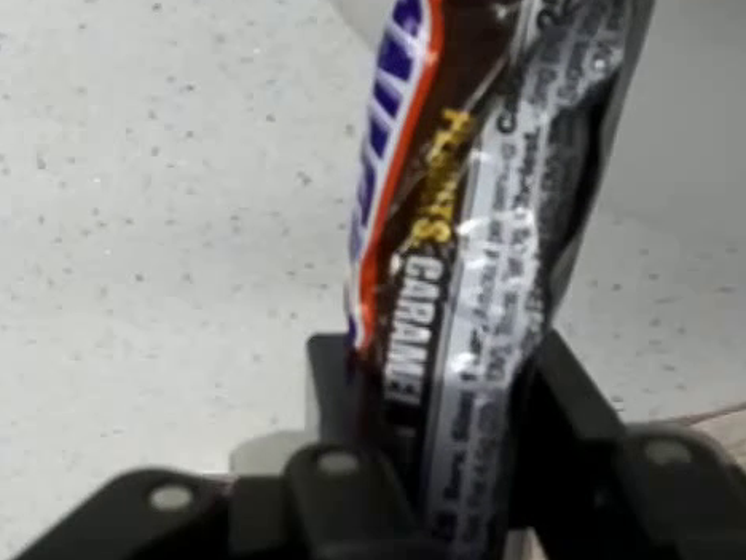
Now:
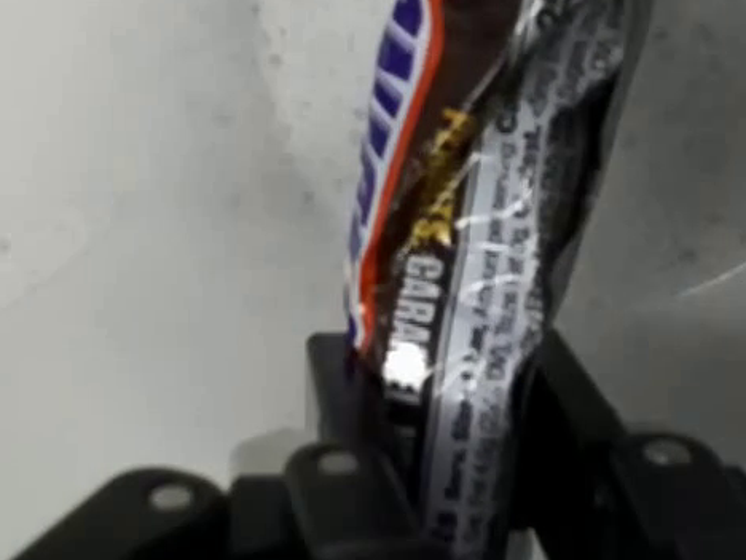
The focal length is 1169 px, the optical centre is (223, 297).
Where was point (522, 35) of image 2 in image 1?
moved
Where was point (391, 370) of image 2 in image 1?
moved
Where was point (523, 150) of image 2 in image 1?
moved
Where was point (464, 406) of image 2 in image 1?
moved
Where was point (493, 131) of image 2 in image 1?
moved
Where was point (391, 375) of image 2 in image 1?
moved
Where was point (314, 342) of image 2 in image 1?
on the gripper
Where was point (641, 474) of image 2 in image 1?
on the gripper
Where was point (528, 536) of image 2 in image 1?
on the gripper
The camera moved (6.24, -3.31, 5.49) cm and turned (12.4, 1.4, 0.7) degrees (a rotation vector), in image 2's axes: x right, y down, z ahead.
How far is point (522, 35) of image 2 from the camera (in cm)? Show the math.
Same point in image 1: it moved, so can't triangulate
Depth by eye ≈ 12.8 cm
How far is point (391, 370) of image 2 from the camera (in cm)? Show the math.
Same point in image 1: it moved, so can't triangulate
Depth by eye ≈ 14.1 cm
